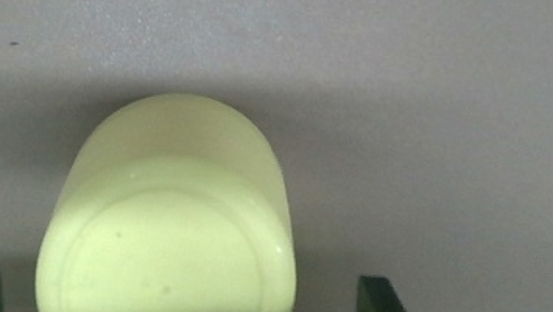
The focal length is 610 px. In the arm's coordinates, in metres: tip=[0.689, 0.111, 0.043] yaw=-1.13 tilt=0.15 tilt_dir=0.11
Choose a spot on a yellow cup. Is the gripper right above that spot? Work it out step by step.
Yellow cup: pixel (164, 280)
Going straight down, the gripper lands at: (185, 290)
Error right in the image ≈ -0.004 m
Error up in the image ≈ 0.015 m
Image right, in the arm's axes = (cos(yaw), sin(yaw)) = (cos(-1.13), sin(-1.13)) = (0.427, -0.904)
Image up, in the arm's axes = (-sin(yaw), cos(yaw)) = (0.904, 0.427)
Move = error right × image right + error up × image up = -0.004 × (0.427, -0.904) + 0.015 × (0.904, 0.427) = (0.012, 0.010) m
Goal = tip + move = (0.689, 0.111) + (0.012, 0.010) = (0.701, 0.121) m
Length of the move = √(0.012² + 0.010²) = 0.016 m
Lined up (within 0.02 m)? 0.016 < 0.02, so yes
